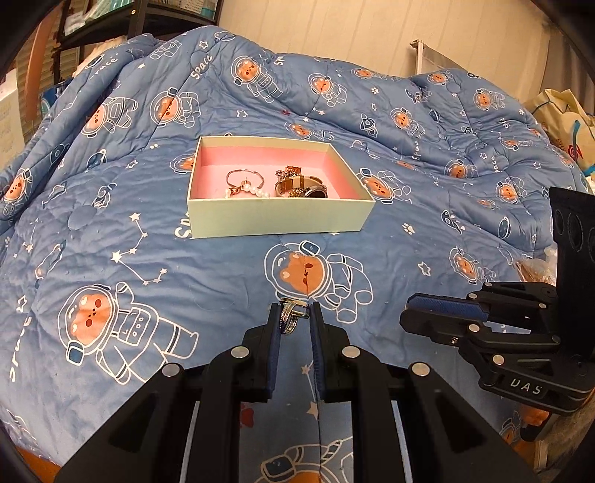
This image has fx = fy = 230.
Q1. please estimate depth for point (402, 213)
A1. 32.1 centimetres

Q2. In this picture, how far from the camera is point (327, 57)?
A2. 94.8 centimetres

Q3. Of point (227, 239) and point (442, 84), which lies nearer to the camera?
A3. point (227, 239)

Q4. Does the camera see point (391, 314) at a greater distance than point (383, 164)?
A4. no

Q5. What's the z-distance of point (464, 373) from the camera?
A5. 15.5 centimetres

